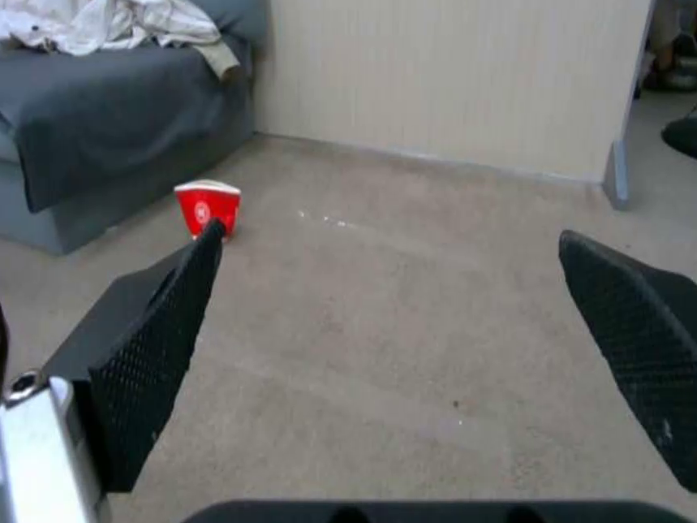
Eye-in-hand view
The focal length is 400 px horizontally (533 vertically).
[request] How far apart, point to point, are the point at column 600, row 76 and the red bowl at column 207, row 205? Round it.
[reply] Estimated: 1.06 metres.
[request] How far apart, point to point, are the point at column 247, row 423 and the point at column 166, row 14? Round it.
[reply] Estimated: 0.92 metres.
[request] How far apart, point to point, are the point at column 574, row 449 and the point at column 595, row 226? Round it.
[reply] Estimated: 0.60 metres.
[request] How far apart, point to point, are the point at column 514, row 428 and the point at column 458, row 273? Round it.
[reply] Estimated: 0.32 metres.
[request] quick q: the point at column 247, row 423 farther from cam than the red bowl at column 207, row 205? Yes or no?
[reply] No
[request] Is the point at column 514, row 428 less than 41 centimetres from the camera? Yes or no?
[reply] No
